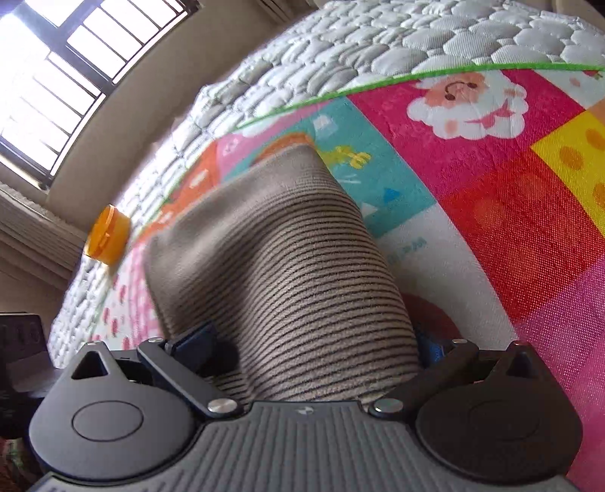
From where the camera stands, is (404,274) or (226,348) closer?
(226,348)

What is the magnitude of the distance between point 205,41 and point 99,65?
2.015ft

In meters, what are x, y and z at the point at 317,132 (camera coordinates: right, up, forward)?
(0.013, 0.135, 0.288)

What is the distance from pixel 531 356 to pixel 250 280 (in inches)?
4.74

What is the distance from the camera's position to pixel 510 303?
5.17 inches

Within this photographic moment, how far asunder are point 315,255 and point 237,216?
51mm

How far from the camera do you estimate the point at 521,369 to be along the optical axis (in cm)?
6.7

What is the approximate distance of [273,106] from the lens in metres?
0.380

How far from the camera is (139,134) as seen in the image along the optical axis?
4.077 feet

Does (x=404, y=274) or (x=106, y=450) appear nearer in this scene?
(x=106, y=450)

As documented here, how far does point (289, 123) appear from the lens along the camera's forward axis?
32.3 centimetres

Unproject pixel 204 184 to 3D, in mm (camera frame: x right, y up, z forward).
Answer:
(-143, 102, 372)

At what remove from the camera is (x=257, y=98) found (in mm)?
430

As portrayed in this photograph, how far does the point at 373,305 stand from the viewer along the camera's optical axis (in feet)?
0.359

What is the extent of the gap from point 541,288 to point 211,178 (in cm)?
38.5

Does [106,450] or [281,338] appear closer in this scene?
[106,450]

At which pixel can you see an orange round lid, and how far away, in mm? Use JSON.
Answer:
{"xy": [106, 235], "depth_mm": 451}

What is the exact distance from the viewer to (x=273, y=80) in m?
0.438
